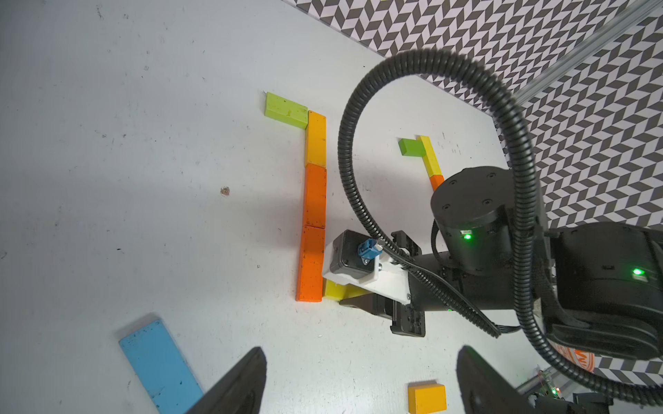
How far must I translate sideways so my jaws align with the blue block @ (153, 354)?
Answer: The lateral move that lines the hand up with the blue block @ (153, 354) is 17.4 cm left.
Need to align with the yellow block @ (316, 128): what's my horizontal and vertical correction?
Answer: To point right at the yellow block @ (316, 128), I need to shift 5.0 cm left and 4.4 cm up.
fingertips to the yellow block @ (316, 128), forward component along the gripper's pointing direction only?
Answer: Ignoring sideways offset, the yellow block @ (316, 128) is ahead of the fingertips along the tool axis by 32.0 cm.
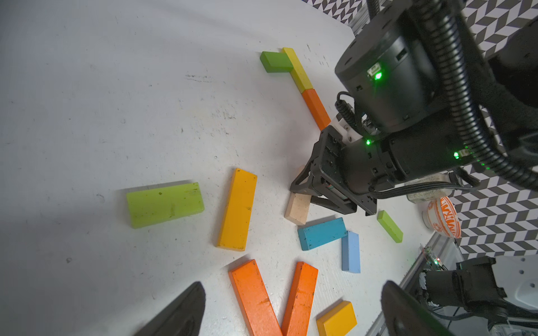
How far must I translate sideways so my jaws align with the yellow block @ (234, 230)?
Answer: The lateral move that lines the hand up with the yellow block @ (234, 230) is 5.5 cm left.
fingertips to the green block @ (161, 204), forward component along the gripper's pointing direction only?
Answer: Ignoring sideways offset, the green block @ (161, 204) is ahead of the fingertips along the tool axis by 8.7 cm.
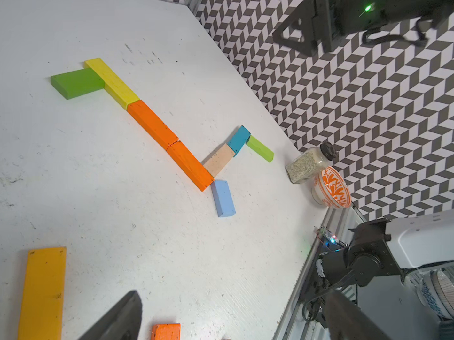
How far must I translate sideways so my jaws align with the lime-green block @ (254, 144)?
Answer: The lateral move that lines the hand up with the lime-green block @ (254, 144) is 7.8 cm right.
fingertips to the lime-green block @ (254, 144), forward component along the gripper's pointing direction only?
Answer: Ignoring sideways offset, the lime-green block @ (254, 144) is ahead of the fingertips along the tool axis by 43.0 cm.
